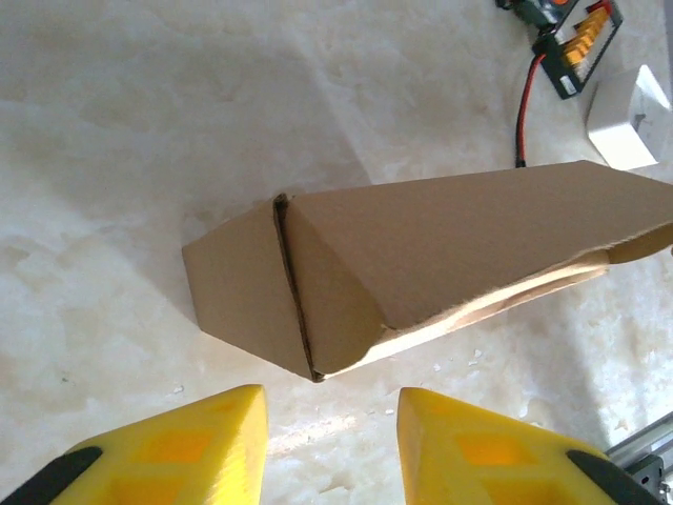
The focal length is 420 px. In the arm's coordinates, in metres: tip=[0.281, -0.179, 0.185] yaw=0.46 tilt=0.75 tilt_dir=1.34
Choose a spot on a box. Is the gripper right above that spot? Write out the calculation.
Box: pixel (328, 283)
Where the gripper would land: (180, 339)
Error right in the image ≈ 0.002 m
Error up in the image ≈ 0.029 m
Image right, in the arm's axes = (cos(yaw), sin(yaw)) = (cos(0.46), sin(0.46)) = (0.896, 0.444)
Image up, in the arm's axes = (-sin(yaw), cos(yaw)) = (-0.444, 0.896)
Move = error right · image right + error up · image up = 0.002 · (0.896, 0.444) + 0.029 · (-0.444, 0.896) = (-0.011, 0.027) m
Target = tip + move = (0.281, -0.179) + (-0.011, 0.027) = (0.270, -0.152) m
Length of the move = √((-0.011)² + 0.027²) = 0.029 m
Lined up (within 0.02 m)? 0.029 ≥ 0.02, so no
